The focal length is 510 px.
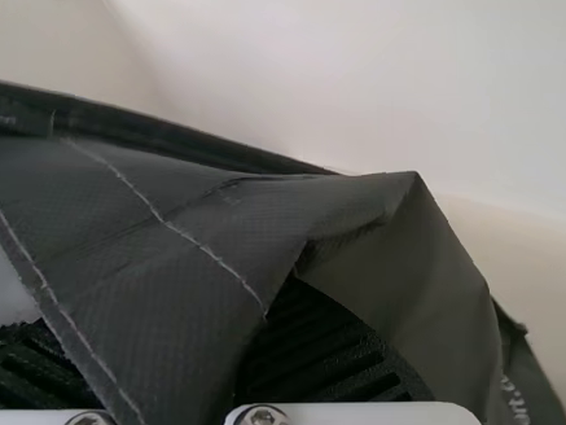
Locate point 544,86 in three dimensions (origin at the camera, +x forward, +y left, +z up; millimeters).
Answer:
(457, -223, 107)

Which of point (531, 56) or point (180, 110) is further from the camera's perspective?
point (180, 110)

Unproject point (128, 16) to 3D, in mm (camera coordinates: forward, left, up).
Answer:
(846, 257, 327)

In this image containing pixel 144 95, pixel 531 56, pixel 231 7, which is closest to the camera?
pixel 531 56

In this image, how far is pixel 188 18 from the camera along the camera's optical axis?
740mm

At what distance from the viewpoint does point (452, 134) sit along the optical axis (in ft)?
1.846

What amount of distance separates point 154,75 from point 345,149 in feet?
1.384

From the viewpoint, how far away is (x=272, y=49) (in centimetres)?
66.5

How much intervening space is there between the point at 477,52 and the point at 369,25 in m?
0.116

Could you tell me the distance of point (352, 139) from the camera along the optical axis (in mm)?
684

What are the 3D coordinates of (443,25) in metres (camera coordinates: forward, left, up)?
(0.483, -0.145, 0.169)

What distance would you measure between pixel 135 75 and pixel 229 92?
0.220 m

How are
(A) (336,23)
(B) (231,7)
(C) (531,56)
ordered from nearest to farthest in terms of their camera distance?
(C) (531,56)
(A) (336,23)
(B) (231,7)

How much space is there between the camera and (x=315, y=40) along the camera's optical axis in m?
0.605

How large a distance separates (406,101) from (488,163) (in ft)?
0.362

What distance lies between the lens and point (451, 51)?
49.6cm

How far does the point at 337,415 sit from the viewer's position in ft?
0.219

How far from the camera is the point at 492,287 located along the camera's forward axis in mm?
524

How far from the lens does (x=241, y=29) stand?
0.677 metres

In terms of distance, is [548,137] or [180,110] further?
[180,110]

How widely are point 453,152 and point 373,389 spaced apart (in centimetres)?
53.7

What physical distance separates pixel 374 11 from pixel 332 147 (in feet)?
0.753

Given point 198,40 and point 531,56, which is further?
point 198,40
